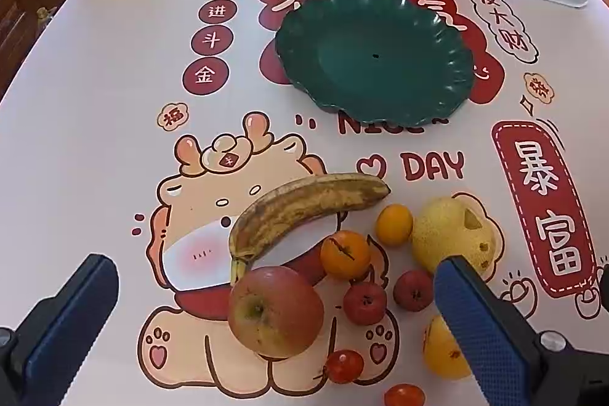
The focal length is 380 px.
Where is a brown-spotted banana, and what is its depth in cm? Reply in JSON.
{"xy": [305, 209], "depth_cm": 30.3}
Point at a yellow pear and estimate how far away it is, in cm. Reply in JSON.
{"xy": [453, 236], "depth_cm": 25.3}
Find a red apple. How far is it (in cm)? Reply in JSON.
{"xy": [276, 312], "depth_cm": 22.9}
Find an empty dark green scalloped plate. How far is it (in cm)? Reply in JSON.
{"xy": [376, 58], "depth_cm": 43.3}
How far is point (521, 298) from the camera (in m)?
0.269
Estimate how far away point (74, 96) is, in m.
0.433
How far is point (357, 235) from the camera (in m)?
0.287
